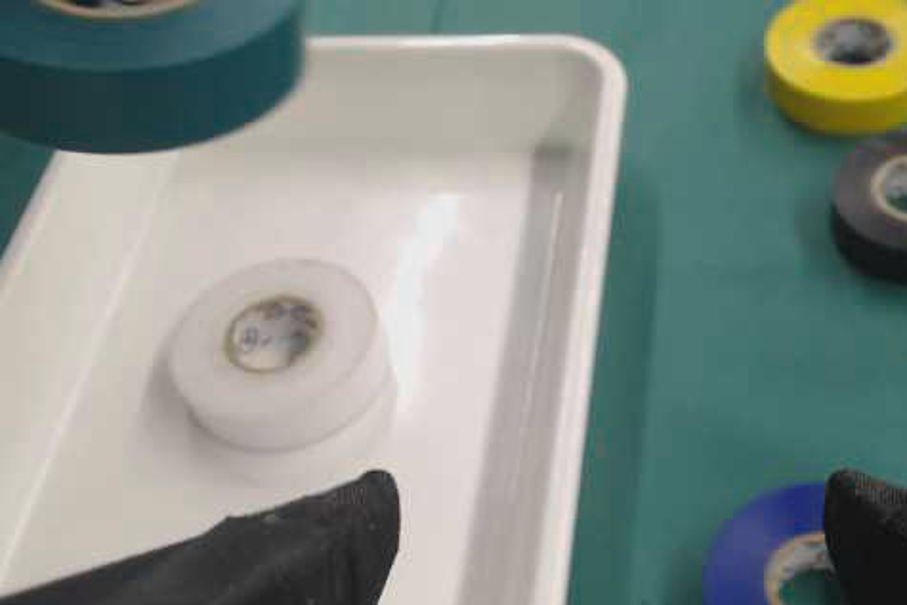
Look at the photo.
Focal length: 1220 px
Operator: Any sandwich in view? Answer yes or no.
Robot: No
Operator: I need the width of the white roll. Measure in cm. Leave out the unit. It may not be in the frame, in which case answer 'not visible'.
Robot: 7.5
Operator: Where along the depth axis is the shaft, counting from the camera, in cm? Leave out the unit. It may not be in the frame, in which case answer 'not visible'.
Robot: not visible
